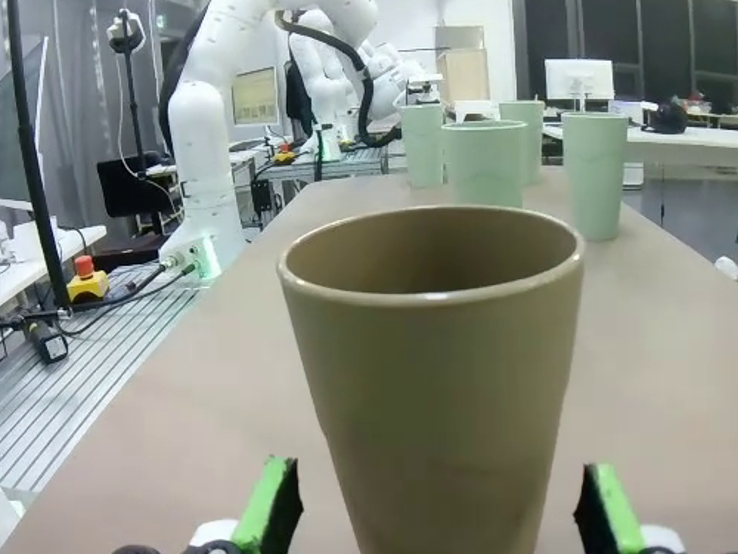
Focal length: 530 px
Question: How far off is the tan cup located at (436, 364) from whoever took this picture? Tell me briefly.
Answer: I'd say 120 mm.

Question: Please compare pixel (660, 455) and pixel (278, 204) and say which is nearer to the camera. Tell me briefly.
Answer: Pixel (660, 455) is the nearer one.

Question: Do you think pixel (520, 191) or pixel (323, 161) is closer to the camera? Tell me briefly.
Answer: Pixel (520, 191) is closer to the camera.

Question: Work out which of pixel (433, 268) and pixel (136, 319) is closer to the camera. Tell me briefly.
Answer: That would be pixel (433, 268).

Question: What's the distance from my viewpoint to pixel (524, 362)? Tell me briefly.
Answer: Estimated at 124 mm.

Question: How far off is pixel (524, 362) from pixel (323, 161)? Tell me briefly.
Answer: 2506 mm

